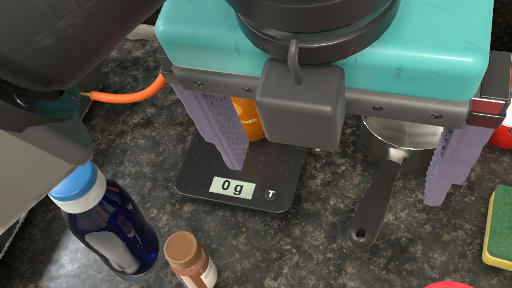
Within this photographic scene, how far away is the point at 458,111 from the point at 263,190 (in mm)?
469

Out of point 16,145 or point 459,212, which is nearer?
point 16,145

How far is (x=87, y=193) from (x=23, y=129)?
1.278 ft

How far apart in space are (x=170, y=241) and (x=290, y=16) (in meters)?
0.42

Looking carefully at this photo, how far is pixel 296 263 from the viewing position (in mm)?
607

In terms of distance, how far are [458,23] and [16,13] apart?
5.75 inches

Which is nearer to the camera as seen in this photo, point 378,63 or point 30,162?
point 30,162

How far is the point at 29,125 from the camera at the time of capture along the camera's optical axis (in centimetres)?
9.7

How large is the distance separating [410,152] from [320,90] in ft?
1.51

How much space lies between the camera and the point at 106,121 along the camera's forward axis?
2.568ft

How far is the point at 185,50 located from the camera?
203mm

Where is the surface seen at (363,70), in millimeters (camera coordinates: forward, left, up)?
(183, -40, 28)

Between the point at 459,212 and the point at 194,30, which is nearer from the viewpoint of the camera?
the point at 194,30

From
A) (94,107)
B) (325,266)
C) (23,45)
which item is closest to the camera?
(23,45)

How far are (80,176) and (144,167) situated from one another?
0.26m

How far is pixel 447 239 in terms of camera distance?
59.8 cm

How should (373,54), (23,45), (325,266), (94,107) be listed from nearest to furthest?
(23,45)
(373,54)
(325,266)
(94,107)

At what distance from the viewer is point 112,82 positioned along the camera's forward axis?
0.83m

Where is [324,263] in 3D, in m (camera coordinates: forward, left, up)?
(0.602, -0.085, -0.148)

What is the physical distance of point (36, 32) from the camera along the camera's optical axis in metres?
0.09

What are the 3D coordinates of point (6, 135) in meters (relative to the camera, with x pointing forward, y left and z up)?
(0.096, 0.049, 0.002)

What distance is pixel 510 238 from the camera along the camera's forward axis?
55.6 centimetres

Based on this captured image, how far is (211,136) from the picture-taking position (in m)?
0.31
